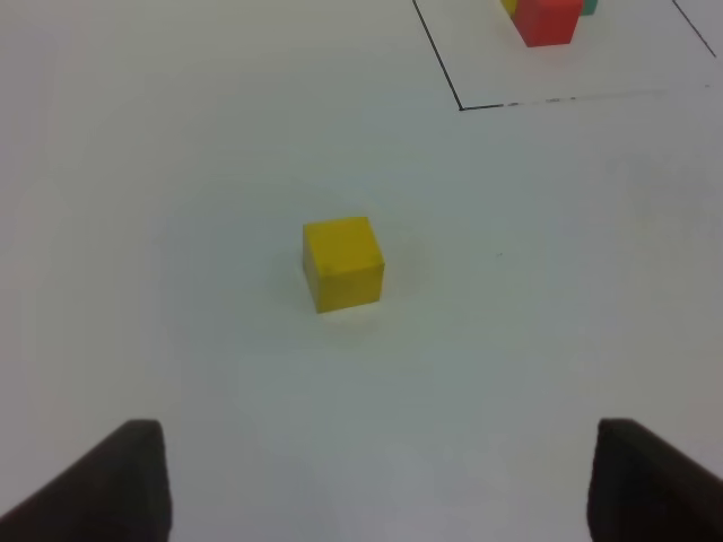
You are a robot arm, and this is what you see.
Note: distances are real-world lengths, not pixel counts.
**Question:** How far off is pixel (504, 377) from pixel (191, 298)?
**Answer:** 0.19 meters

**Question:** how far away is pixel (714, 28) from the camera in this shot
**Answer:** 0.63 meters

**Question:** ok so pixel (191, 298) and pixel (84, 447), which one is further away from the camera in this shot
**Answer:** pixel (191, 298)

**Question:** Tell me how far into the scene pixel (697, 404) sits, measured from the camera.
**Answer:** 0.39 meters

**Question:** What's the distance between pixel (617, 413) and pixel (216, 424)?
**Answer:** 0.22 meters

